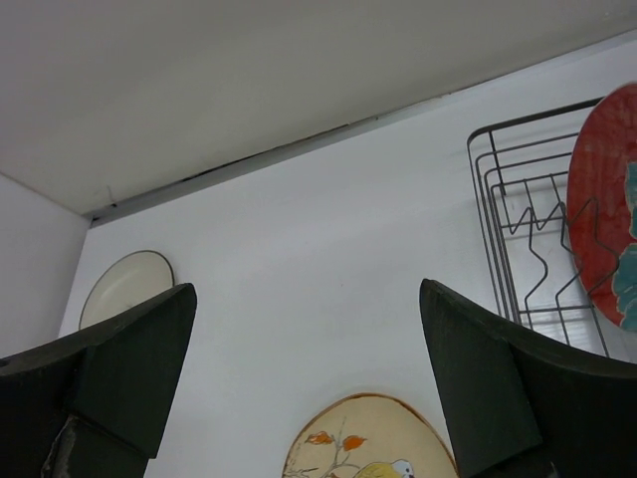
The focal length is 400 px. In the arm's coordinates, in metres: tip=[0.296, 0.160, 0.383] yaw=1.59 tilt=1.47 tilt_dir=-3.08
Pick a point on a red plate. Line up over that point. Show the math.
Red plate: pixel (602, 173)
Going straight down, the gripper lands at: (456, 425)
Error right in the image ~ 0.197 m
Error up in the image ~ 0.197 m
Image right, in the arm's axes = (cos(yaw), sin(yaw)) = (cos(1.59), sin(1.59)) = (-0.019, 1.000)
Image up, in the arm's axes = (-sin(yaw), cos(yaw)) = (-1.000, -0.019)
Move = error right * image right + error up * image up = 0.197 * (-0.019, 1.000) + 0.197 * (-1.000, -0.019) = (-0.201, 0.193) m
Target = tip + move = (0.296, 0.160) + (-0.201, 0.193) = (0.095, 0.353) m
Length of the move = sqrt((-0.201)**2 + 0.193**2) = 0.279 m
Lined up to begin with (within 0.02 m)? 0.279 >= 0.02, so no
